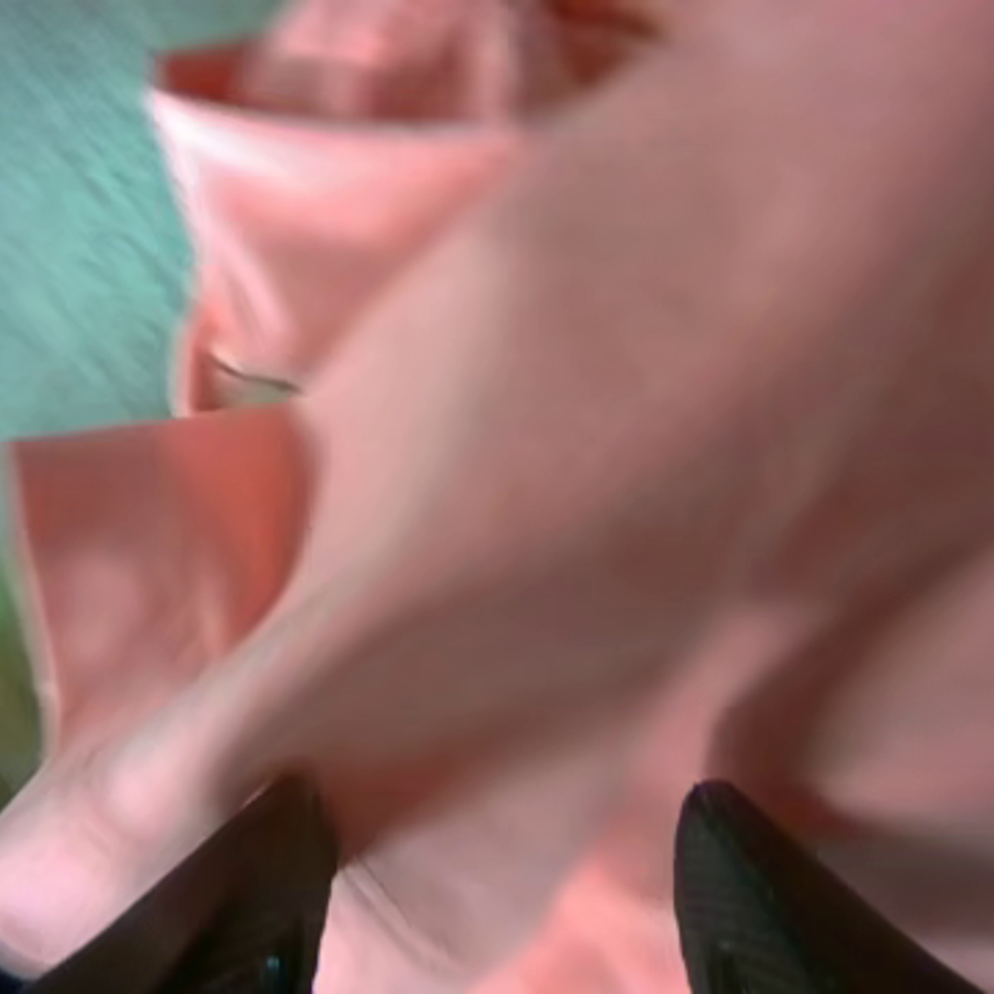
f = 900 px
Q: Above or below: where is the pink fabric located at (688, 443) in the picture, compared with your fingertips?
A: above
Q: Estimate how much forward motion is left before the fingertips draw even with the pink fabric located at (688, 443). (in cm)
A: 3.7
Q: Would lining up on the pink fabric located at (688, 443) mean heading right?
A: yep
